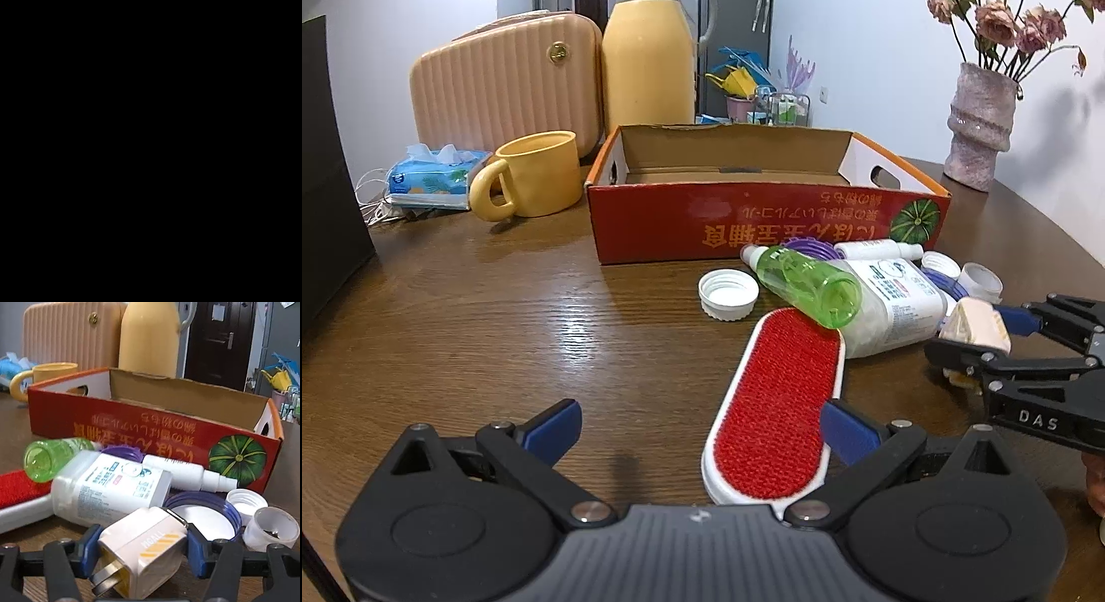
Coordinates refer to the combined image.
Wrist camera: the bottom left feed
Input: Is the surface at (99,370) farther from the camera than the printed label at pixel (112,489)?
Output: Yes
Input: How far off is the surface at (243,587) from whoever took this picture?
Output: 15.4 centimeters
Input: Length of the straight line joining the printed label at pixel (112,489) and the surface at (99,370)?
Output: 35.8 centimeters
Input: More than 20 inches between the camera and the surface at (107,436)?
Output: No
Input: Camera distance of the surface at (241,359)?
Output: 413.0 centimeters
